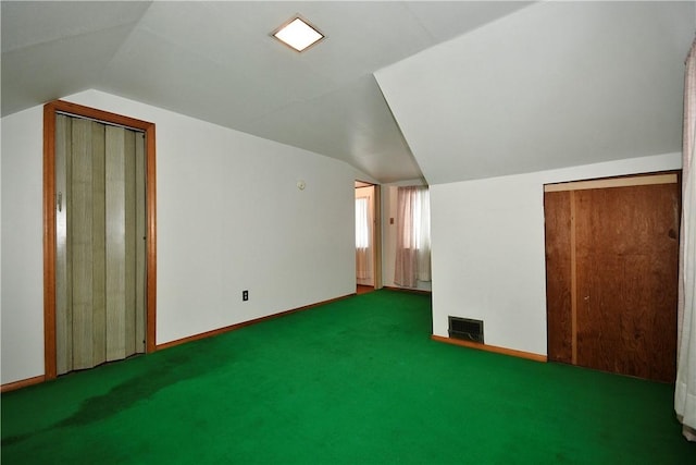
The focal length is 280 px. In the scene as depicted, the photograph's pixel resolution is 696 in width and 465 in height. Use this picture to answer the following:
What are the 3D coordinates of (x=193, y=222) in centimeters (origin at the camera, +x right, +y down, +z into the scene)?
(-162, -10, 295)

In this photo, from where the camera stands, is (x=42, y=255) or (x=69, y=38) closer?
(x=69, y=38)

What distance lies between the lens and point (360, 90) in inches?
94.9

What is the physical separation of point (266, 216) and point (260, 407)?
2.36 m

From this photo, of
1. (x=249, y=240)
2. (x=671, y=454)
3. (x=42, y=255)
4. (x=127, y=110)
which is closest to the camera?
(x=671, y=454)

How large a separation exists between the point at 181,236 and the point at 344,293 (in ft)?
8.84

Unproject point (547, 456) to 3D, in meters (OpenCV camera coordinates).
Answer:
(0.94, 1.06, 1.33)

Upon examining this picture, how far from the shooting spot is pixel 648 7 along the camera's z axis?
4.35 ft

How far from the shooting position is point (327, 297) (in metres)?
4.46

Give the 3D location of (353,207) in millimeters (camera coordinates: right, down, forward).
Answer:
(105, -437, 4922)

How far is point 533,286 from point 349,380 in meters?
1.72

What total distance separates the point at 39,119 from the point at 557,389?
165 inches

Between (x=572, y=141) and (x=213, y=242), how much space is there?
134 inches

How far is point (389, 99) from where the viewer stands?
2211 mm

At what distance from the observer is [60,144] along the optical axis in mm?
2223

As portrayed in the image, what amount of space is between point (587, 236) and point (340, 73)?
233 centimetres

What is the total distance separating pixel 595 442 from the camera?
1.42 metres

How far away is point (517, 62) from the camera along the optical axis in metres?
1.71

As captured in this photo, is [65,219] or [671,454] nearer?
[671,454]

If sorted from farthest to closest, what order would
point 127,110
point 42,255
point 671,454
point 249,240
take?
point 249,240 > point 127,110 > point 42,255 > point 671,454

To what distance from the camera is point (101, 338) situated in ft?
7.84

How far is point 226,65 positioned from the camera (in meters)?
2.05

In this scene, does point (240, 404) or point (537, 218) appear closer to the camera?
point (240, 404)
